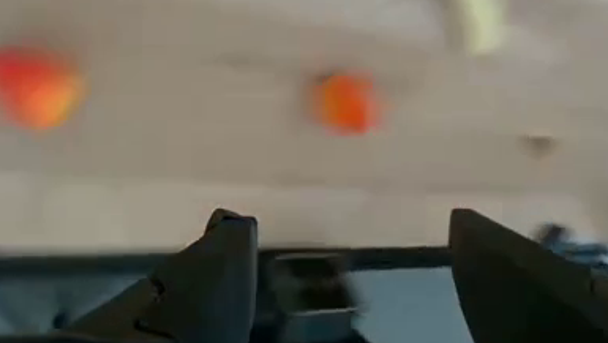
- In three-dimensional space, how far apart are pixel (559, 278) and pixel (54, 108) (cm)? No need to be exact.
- 19 centimetres
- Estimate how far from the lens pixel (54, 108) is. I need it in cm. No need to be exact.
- 20 centimetres
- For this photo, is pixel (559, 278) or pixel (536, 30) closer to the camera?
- Pixel (559, 278)
